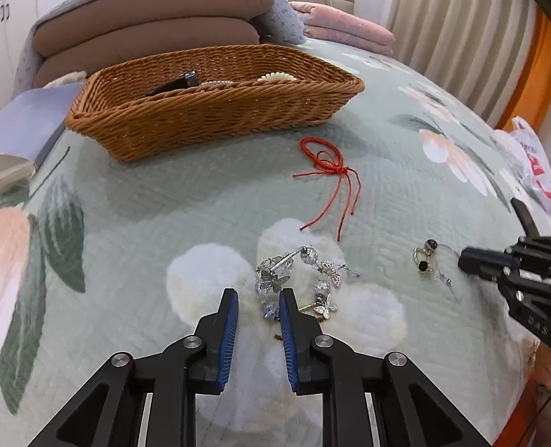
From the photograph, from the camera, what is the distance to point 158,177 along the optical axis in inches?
6.80

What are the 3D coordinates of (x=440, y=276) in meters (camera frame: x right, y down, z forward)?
(0.131, 0.040, 0.154)

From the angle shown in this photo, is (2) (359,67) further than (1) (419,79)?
No

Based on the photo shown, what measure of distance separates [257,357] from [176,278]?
6.2 cm

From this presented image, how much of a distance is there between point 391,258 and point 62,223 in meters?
0.251

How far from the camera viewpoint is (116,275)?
0.390 ft

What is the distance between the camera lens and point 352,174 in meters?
0.209

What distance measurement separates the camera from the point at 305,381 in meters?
0.063

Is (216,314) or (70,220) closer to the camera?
(216,314)

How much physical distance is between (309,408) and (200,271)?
0.318 feet

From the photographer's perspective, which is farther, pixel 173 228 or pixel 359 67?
pixel 359 67

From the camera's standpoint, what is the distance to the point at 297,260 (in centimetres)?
14.6

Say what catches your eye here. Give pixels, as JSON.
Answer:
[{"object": "butterfly charm bracelet", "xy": [297, 279]}]

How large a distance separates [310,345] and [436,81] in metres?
2.092

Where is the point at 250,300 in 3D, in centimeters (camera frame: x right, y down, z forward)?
(-1.4, 4.2, 12.5)

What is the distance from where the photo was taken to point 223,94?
14.9 cm

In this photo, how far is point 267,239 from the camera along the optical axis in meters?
0.152

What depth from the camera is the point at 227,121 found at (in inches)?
7.55
